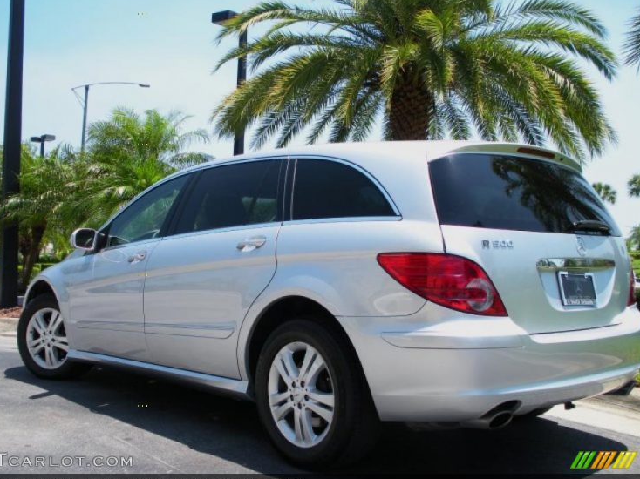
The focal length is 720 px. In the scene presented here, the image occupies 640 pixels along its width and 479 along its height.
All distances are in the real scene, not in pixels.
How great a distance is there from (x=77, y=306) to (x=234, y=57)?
7021 millimetres

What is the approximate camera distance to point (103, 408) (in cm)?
511

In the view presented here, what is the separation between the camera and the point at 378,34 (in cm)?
1187

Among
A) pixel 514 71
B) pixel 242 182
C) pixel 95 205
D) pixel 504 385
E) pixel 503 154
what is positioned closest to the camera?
pixel 504 385

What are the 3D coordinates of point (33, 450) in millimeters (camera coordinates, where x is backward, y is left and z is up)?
(-4095, 1628, -1202)

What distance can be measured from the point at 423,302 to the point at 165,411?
8.18 feet

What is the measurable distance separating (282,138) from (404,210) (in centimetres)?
949

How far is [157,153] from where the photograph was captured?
14.8m

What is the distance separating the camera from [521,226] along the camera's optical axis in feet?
12.2

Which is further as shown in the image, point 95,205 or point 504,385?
point 95,205

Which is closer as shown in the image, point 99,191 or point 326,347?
point 326,347

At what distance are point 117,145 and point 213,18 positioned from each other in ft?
13.7

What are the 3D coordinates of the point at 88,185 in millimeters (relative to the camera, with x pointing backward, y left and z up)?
(-13886, 4478, 1037)

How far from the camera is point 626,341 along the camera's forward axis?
12.8 feet

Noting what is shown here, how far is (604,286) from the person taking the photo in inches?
155

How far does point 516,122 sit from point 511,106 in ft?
1.15

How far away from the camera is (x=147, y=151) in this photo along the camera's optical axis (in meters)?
14.8

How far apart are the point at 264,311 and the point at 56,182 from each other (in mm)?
12106

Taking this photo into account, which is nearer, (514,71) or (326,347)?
(326,347)

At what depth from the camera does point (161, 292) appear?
15.8ft

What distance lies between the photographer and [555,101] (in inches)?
435

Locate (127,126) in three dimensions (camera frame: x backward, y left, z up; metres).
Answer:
(-14.77, 3.96, 2.32)

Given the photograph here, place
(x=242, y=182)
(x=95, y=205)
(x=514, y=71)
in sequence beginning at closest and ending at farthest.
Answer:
(x=242, y=182) < (x=514, y=71) < (x=95, y=205)
